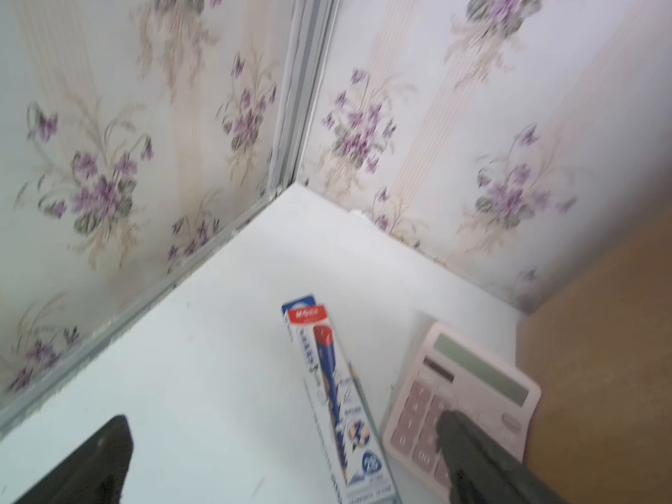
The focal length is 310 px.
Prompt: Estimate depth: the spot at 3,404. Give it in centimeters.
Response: around 26.9 centimeters

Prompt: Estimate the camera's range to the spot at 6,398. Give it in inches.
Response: around 10.7 inches

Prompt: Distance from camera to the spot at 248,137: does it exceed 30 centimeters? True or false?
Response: true

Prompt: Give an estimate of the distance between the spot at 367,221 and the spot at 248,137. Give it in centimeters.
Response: around 23.9 centimeters

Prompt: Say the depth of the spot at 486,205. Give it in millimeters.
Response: around 484 millimeters

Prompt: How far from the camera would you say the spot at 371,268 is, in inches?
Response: around 18.4 inches

